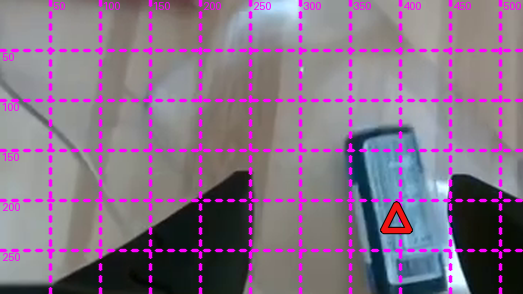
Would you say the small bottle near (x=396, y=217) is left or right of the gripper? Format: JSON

{"estimate": "right"}

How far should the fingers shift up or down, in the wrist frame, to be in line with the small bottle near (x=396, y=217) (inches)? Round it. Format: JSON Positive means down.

{"down_in": 2}

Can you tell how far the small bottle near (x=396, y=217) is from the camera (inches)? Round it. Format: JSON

{"estimate_in": 8}

